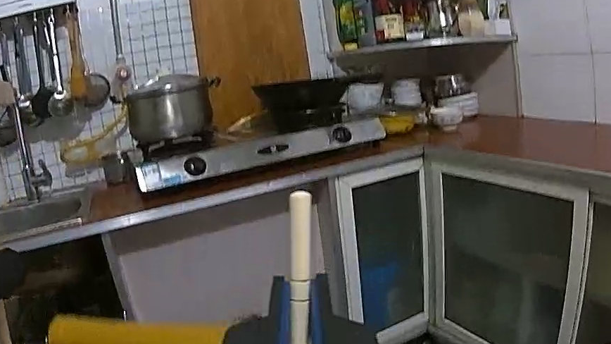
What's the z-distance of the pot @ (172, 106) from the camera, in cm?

approximately 111.4 cm

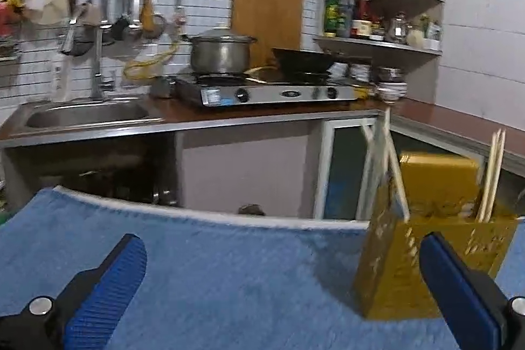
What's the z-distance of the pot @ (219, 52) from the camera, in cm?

approximately 120.6 cm

